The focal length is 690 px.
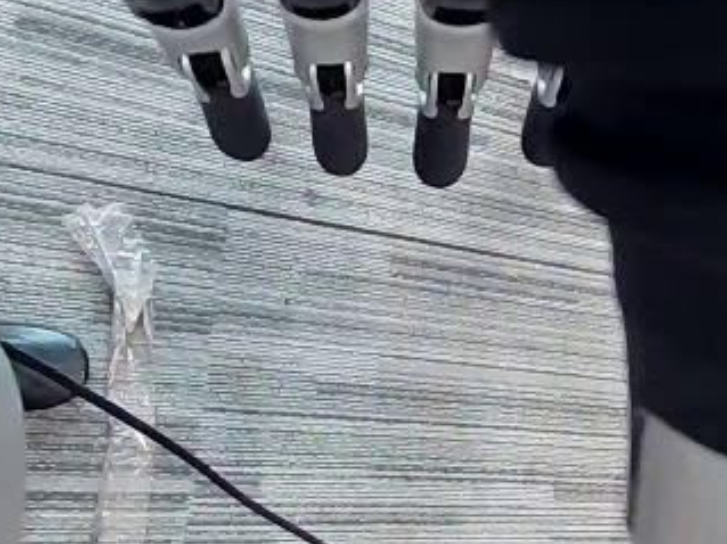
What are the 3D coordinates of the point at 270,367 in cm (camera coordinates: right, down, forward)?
(-8.2, 8.4, 60.7)

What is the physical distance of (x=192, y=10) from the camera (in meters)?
0.107

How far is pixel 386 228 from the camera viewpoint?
64.1 cm

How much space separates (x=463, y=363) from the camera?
66.5 cm

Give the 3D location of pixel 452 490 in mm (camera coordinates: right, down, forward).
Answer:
(85, 211, 658)

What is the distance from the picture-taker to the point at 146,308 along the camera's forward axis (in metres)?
0.573

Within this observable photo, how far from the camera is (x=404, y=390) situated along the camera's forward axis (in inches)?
25.46

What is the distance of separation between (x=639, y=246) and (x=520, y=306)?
0.654 metres

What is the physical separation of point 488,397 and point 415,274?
143 millimetres

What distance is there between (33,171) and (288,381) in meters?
0.267

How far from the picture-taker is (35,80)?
21.96 inches

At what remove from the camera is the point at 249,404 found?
0.600 meters

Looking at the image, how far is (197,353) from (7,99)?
24.8 cm

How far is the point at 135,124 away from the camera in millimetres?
578

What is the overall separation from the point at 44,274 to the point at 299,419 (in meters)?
0.241

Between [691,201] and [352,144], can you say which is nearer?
[691,201]

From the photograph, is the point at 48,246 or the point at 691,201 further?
the point at 48,246

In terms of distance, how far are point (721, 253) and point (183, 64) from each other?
0.108 meters

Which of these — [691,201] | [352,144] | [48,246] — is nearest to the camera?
[691,201]

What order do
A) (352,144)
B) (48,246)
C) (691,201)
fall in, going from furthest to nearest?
(48,246) → (352,144) → (691,201)

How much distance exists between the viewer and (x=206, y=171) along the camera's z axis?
59.5 centimetres

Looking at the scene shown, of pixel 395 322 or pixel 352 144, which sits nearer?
pixel 352 144

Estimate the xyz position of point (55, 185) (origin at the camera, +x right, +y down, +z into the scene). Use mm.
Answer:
(-244, -69, 558)
